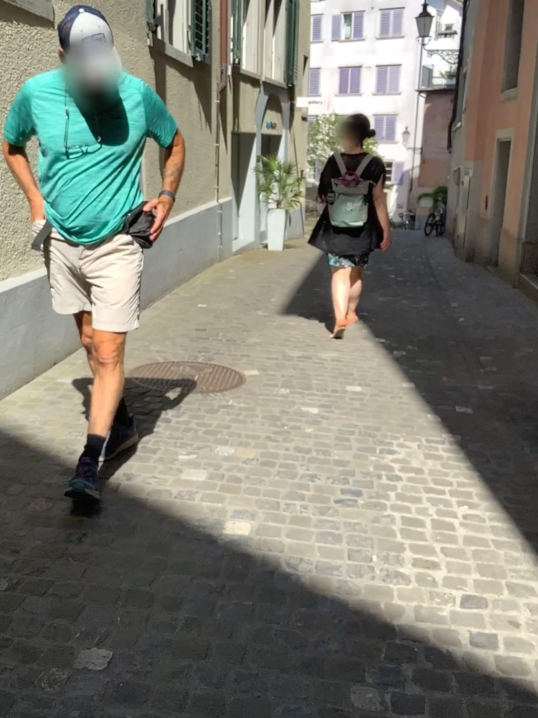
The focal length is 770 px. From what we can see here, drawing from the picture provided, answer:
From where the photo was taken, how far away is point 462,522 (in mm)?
2914

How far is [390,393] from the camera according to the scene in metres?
4.38

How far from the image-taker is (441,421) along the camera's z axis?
3.97 metres

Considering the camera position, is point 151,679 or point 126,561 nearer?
point 151,679

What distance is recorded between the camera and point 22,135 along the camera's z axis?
2.91 metres

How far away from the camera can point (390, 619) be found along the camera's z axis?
2.28m

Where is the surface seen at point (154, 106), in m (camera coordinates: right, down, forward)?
(-0.44, -0.96, 2.91)

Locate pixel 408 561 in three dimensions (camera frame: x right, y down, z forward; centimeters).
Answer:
(47, 68, 261)

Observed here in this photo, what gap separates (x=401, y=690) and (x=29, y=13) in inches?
150

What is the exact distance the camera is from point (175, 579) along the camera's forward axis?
94.9 inches

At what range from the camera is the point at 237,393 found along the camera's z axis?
425 cm

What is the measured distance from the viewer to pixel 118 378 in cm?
325

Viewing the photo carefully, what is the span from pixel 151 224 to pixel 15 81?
1.56 meters

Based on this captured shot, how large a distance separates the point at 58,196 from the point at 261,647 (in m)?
1.73

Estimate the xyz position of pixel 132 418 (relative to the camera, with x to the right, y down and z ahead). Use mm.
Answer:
(-663, 290, 3724)

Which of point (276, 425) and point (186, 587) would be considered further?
point (276, 425)

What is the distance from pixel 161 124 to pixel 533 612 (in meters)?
2.16

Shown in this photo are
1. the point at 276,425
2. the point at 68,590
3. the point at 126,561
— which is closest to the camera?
the point at 68,590

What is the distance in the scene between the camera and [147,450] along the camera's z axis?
340cm

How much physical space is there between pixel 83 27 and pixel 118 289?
0.97 metres

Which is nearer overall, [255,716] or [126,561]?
[255,716]

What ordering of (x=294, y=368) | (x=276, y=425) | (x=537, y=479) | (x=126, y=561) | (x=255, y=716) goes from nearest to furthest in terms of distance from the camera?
(x=255, y=716), (x=126, y=561), (x=537, y=479), (x=276, y=425), (x=294, y=368)

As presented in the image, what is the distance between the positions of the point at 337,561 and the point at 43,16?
3.40 meters
